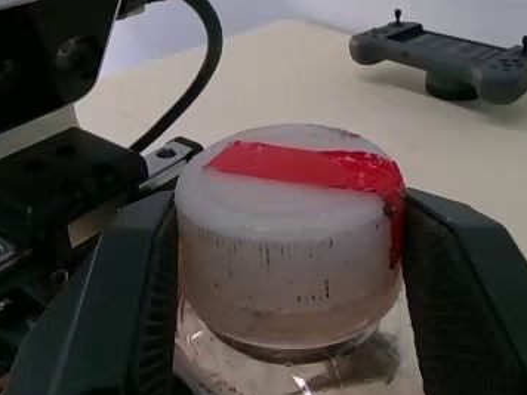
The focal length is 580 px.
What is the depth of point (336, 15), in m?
0.813
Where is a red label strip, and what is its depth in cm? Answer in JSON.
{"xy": [363, 172], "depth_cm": 9.3}
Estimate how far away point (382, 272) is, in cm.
8.9
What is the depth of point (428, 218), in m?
0.083
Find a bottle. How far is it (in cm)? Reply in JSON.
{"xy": [295, 342], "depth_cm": 9.1}
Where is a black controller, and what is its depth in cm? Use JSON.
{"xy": [465, 68], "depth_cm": 55.8}
